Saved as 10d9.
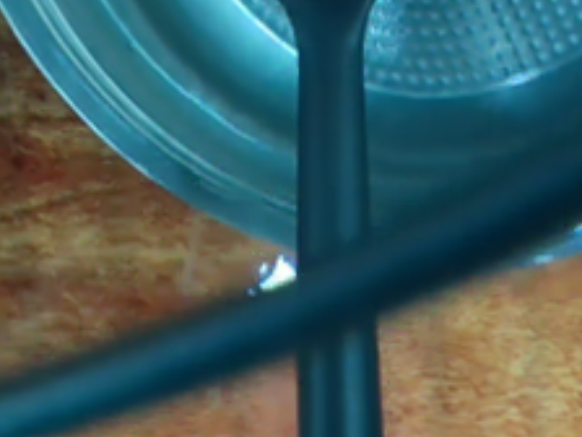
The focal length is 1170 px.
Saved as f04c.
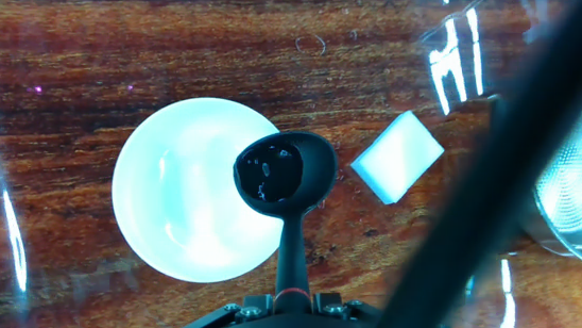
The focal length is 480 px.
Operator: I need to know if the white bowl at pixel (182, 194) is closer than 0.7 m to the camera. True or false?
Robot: True
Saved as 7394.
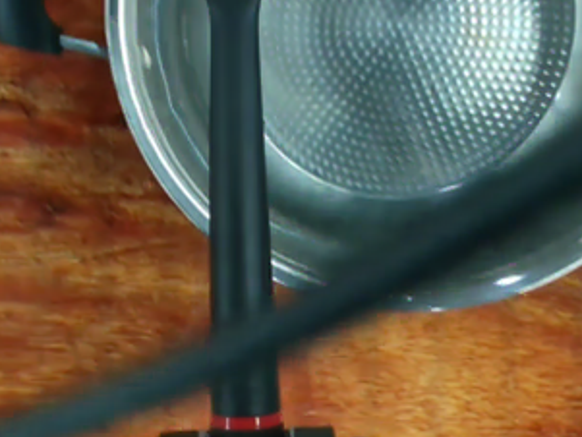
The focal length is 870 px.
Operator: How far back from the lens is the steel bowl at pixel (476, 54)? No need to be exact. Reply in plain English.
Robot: Estimated at 0.49 m.
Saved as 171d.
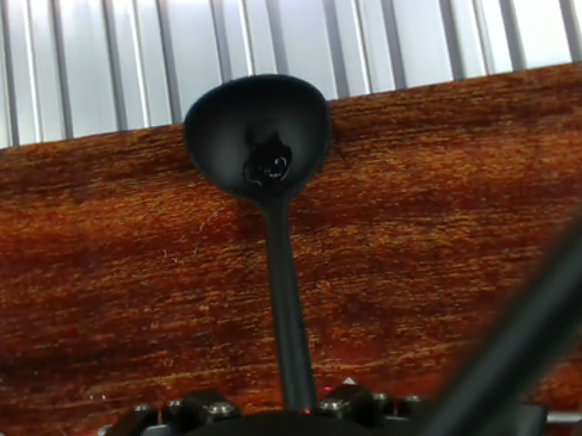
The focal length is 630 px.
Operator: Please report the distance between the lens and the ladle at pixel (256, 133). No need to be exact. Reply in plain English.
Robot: 0.42 m or so.
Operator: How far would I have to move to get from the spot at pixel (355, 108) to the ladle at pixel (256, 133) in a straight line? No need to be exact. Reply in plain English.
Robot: Straight line: 0.08 m.
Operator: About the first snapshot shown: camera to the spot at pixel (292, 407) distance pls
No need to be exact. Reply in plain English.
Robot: Roughly 0.47 m from the viewpoint.
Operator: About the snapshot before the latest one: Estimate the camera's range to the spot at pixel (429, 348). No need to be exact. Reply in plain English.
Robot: It's roughly 0.52 m from the lens.
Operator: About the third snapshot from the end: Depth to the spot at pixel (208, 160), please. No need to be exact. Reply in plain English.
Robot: Depth: 0.55 m.
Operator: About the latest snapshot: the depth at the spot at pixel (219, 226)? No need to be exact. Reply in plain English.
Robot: 0.44 m from the camera.
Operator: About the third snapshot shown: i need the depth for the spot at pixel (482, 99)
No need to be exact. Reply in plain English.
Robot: About 0.49 m from the camera.
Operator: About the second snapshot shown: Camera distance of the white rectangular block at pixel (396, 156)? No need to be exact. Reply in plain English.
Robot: Looks like 0.60 m.
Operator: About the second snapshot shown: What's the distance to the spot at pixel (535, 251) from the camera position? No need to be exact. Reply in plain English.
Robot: I'd say 0.68 m.
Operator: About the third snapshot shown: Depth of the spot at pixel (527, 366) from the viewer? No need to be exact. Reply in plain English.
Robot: Depth: 0.52 m.
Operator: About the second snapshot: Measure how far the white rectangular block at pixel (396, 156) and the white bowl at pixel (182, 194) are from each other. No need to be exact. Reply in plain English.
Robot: Roughly 0.27 m in a straight line.
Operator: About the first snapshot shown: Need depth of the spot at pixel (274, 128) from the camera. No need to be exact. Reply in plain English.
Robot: The spot at pixel (274, 128) sits about 0.41 m away.
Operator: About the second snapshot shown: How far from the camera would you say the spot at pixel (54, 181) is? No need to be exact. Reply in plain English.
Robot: 0.51 m from the camera.
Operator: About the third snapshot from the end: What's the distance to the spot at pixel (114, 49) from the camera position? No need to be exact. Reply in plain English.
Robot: It's roughly 0.55 m from the lens.
